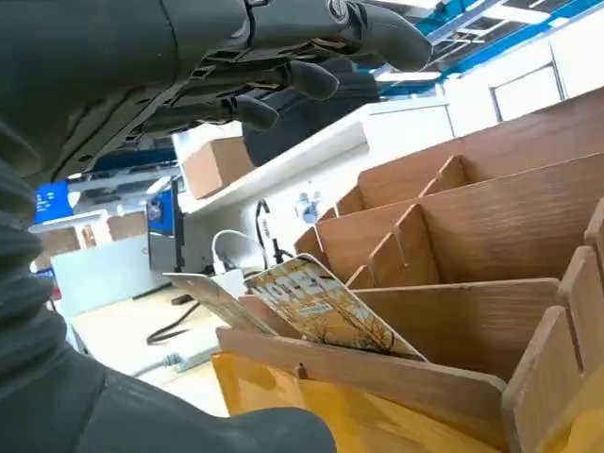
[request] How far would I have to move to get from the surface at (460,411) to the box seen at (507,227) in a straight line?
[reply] 11.0cm
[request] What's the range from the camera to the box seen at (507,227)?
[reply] 18.7cm
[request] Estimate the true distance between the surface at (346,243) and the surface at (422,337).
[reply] 13.2cm
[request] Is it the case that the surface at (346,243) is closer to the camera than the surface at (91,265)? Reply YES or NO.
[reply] YES
